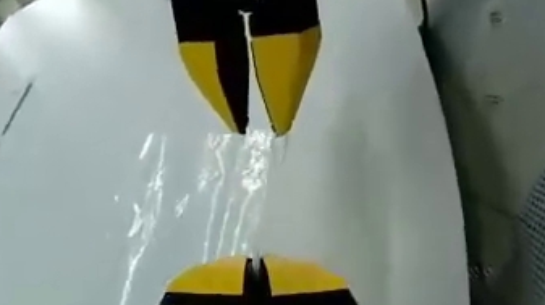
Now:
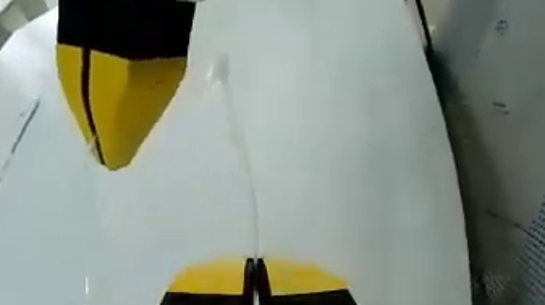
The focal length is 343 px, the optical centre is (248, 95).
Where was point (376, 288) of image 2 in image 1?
[374, 278]
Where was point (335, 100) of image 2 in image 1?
[332, 87]
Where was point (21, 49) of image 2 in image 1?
[14, 34]
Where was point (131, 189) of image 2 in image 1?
[123, 175]
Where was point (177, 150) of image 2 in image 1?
[170, 136]
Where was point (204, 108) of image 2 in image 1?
hidden
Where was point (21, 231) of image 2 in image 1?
[12, 218]
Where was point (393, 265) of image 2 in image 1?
[390, 254]
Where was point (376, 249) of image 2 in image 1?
[372, 238]
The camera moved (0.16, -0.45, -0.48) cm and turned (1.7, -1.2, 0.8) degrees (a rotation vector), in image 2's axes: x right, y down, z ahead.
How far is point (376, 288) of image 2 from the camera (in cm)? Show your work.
In image 1: (374, 278)
Lens distortion: too large to triangulate
Estimated depth ≈ 17.0 cm
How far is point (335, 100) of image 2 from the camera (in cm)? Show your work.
In image 1: (332, 87)
Lens distortion: small
Corrected for the turn = (332, 87) rotated by (-1.7, 1.2, -0.8) degrees = (340, 96)
Shift in x = 340 − 335 = 5 px, too small to triangulate
Estimated depth ≈ 28.0 cm
